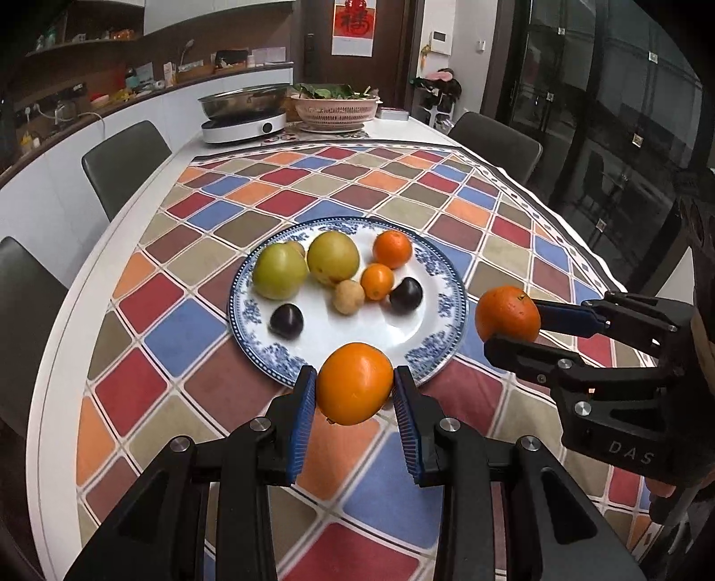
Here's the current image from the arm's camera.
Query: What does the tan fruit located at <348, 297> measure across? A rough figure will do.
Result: My estimate is 3 centimeters.
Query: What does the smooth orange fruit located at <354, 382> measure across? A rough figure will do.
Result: My estimate is 4 centimeters.
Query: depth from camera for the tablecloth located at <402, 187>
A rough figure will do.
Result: 43 centimeters or so.
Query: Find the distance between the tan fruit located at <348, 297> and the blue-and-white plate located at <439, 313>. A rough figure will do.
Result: Best guess: 8 centimeters.
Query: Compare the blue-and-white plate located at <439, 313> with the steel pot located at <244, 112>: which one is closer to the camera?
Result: Going with the blue-and-white plate.
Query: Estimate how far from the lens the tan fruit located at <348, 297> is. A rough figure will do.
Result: It's 23 centimeters away.
